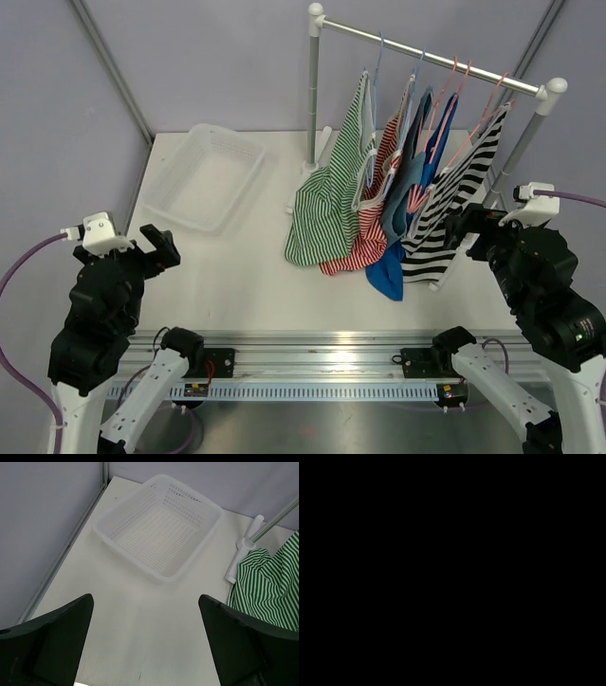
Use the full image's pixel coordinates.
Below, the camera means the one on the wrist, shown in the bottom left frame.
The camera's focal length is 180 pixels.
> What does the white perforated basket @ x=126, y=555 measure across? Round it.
Approximately 0.26 m.
